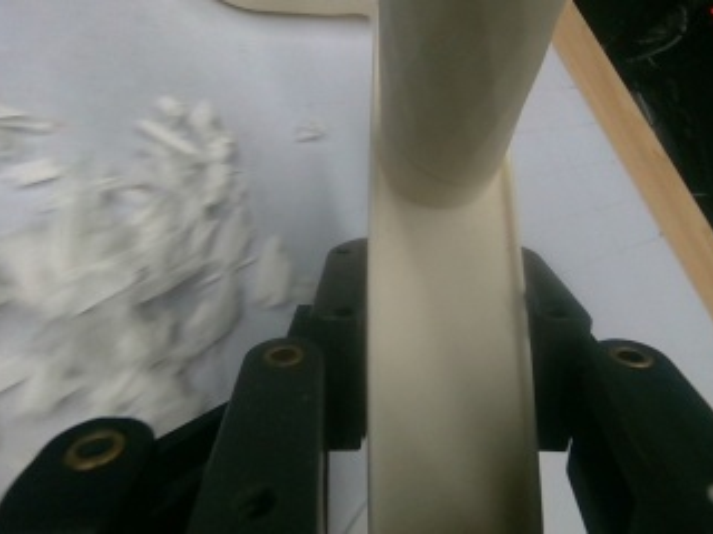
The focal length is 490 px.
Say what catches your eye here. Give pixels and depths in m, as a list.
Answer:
- shreds [85,256]: 0.175 m

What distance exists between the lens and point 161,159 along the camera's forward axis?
0.202 m

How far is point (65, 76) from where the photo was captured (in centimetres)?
20.2

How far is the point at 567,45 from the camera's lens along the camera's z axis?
0.383 m

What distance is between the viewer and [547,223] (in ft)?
0.888

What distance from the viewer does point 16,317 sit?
0.525ft

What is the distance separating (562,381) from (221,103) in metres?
0.197

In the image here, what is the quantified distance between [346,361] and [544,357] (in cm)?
3.2

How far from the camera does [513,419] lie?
2.91 inches

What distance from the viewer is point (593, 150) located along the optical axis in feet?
1.036

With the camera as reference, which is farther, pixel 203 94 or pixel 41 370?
pixel 203 94

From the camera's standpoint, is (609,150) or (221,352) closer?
(221,352)

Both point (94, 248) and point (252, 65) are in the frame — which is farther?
point (252, 65)

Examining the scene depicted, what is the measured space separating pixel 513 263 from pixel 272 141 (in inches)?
6.48

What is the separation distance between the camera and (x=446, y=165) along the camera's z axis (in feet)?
0.286

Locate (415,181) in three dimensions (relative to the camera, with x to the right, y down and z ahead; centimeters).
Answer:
(1.1, -1.6, 9.2)

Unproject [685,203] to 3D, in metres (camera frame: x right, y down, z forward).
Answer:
(0.260, -0.050, 0.364)

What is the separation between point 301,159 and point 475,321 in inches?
6.46
